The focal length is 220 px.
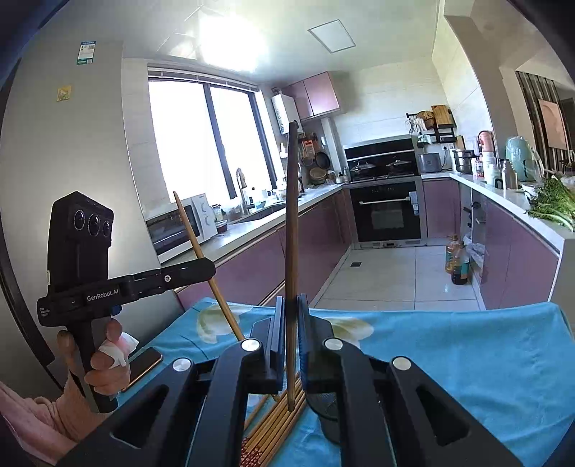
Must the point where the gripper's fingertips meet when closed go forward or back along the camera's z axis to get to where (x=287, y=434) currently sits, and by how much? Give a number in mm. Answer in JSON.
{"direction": "forward", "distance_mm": 88}

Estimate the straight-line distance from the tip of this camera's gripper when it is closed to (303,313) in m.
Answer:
0.029

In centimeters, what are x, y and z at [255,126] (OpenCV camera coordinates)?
(-39.5, -141.5, 227.1)

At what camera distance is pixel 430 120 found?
6.198 feet

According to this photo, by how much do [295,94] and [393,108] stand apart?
4.162ft

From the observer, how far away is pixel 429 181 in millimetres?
1830

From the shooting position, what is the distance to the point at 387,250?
7.582 ft

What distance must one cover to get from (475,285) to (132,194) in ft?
6.598

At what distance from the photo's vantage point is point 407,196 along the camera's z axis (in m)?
2.020

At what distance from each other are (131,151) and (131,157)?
0.040 m

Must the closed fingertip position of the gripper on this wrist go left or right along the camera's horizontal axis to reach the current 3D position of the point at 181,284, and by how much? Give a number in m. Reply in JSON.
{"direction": "left", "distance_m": 0.086}

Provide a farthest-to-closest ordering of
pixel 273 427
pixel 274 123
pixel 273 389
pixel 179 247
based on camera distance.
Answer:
1. pixel 274 123
2. pixel 179 247
3. pixel 273 427
4. pixel 273 389

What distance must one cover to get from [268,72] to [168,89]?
118.3 centimetres

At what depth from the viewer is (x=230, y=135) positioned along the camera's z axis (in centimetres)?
193.1

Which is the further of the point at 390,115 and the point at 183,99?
the point at 390,115

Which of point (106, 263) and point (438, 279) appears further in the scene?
point (438, 279)

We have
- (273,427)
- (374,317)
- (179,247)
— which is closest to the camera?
(273,427)

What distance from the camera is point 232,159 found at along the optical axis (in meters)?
1.956

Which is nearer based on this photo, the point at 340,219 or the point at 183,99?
the point at 183,99

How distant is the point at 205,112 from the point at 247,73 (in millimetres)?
729

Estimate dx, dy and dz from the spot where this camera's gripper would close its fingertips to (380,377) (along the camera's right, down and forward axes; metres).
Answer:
(0.032, 0.010, -0.065)

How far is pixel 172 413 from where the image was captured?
43 millimetres

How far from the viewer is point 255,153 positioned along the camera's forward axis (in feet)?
7.476

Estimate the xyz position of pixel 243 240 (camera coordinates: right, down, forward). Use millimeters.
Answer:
(-224, -41, 1055)

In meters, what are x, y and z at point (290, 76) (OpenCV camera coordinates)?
(0.016, -2.088, 2.083)

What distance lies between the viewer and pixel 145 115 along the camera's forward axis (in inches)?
40.32

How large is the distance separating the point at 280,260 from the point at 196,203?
58.6cm
